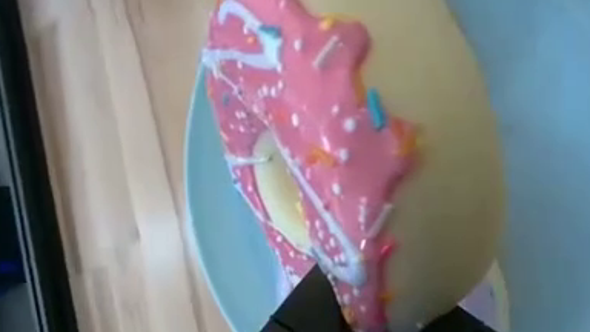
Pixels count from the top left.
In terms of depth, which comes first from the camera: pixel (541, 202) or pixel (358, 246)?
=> Pixel (358, 246) is in front.
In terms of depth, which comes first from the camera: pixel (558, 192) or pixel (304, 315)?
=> Pixel (304, 315) is in front.
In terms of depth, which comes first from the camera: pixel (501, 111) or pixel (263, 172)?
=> Pixel (263, 172) is in front.
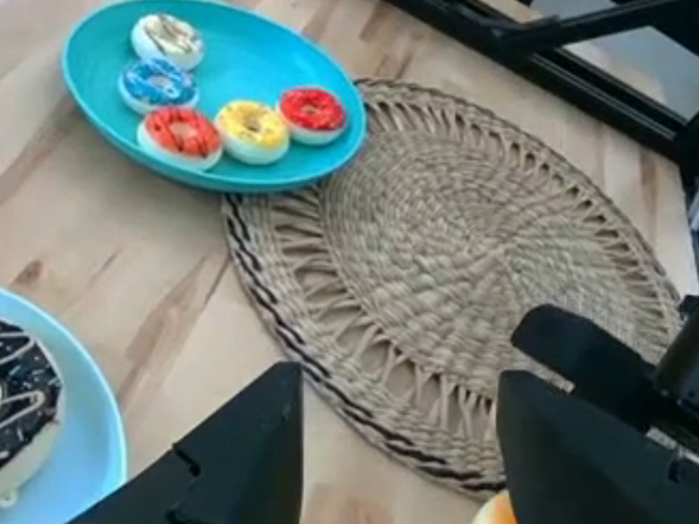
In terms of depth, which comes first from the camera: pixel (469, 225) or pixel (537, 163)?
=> Pixel (469, 225) is in front.
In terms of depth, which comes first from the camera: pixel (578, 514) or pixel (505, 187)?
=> Pixel (578, 514) is in front.
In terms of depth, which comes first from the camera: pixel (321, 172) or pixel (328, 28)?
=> Pixel (321, 172) is in front.
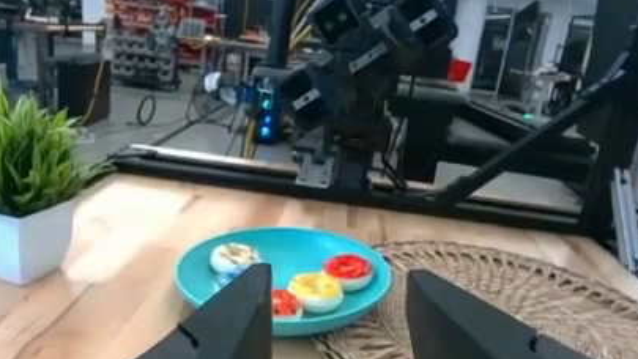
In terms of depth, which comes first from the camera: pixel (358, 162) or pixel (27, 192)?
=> Pixel (27, 192) is in front.
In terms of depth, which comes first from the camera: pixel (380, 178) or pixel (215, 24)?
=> Pixel (380, 178) is in front.
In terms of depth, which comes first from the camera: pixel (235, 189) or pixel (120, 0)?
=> Pixel (235, 189) is in front.
